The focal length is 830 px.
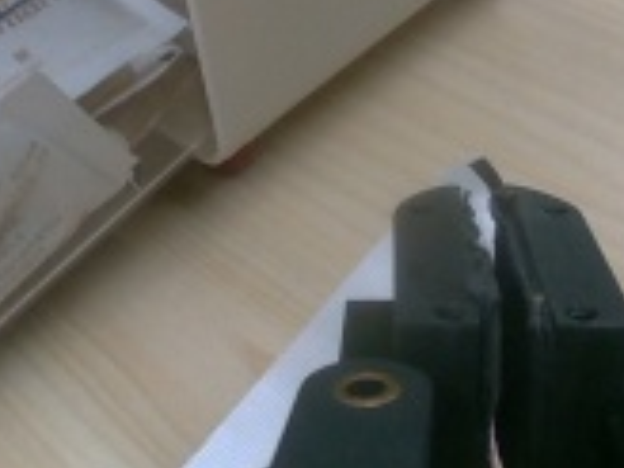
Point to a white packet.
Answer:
[256, 424]

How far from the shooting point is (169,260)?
0.674 ft

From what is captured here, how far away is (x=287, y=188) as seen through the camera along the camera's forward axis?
219 mm

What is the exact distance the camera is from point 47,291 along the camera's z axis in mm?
202

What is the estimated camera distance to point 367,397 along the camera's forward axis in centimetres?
7.1

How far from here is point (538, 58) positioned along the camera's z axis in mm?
248

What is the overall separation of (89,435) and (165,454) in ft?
0.056

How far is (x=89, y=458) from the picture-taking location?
0.172 meters

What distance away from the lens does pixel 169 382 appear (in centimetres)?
18.2

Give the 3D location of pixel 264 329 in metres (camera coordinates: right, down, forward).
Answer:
(-0.010, 0.021, 0.189)

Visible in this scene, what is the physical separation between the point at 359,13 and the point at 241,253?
2.75 inches

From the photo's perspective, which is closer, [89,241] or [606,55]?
[89,241]

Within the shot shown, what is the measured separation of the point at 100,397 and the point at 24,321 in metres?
0.029

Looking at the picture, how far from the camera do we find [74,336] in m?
0.192

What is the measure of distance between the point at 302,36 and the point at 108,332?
0.271 feet

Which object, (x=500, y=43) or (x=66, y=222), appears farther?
(x=500, y=43)

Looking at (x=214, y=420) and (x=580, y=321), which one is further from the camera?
(x=214, y=420)

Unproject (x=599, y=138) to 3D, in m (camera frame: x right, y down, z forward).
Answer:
(0.080, -0.026, 0.223)
